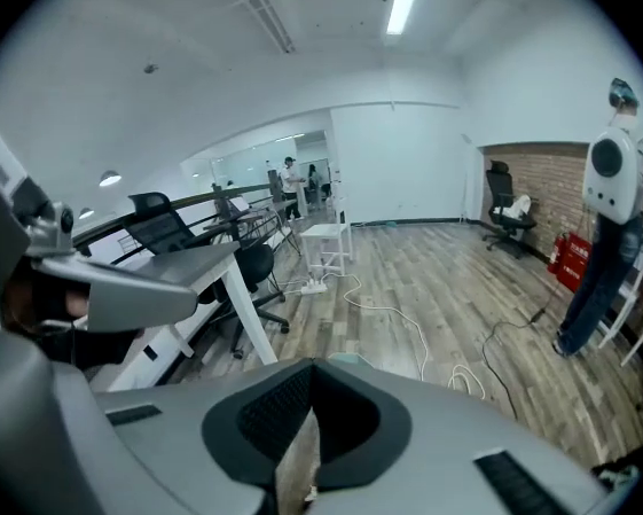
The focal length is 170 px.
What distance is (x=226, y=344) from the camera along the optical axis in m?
1.019

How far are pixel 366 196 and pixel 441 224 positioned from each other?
1464mm

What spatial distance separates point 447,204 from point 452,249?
134.4 centimetres

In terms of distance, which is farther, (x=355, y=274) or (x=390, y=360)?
(x=355, y=274)

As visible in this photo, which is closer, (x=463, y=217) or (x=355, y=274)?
(x=355, y=274)

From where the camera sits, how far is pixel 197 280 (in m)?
0.373

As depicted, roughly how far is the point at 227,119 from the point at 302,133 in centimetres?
196.0

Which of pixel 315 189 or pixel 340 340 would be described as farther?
pixel 315 189

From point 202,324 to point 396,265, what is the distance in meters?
1.845

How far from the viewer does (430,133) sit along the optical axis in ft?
7.527

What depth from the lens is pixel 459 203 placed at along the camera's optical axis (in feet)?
8.621

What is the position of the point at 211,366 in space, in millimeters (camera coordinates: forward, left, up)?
(856, 694, -680)

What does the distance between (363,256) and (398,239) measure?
2.434 ft

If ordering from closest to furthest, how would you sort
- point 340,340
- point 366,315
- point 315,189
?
point 340,340
point 366,315
point 315,189

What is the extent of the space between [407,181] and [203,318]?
3.350 metres

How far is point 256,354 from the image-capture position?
936 millimetres

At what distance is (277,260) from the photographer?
2209mm

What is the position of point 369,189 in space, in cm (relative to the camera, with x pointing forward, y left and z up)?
(287.5, -83.1, 117.4)

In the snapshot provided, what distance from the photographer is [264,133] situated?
11.992 ft

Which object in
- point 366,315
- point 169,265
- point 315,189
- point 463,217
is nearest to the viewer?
point 169,265

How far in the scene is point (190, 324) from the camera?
3.561ft

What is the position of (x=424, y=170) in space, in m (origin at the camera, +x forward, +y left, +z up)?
(2.558, -1.735, 1.486)

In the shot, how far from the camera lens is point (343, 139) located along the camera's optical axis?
2.605 metres
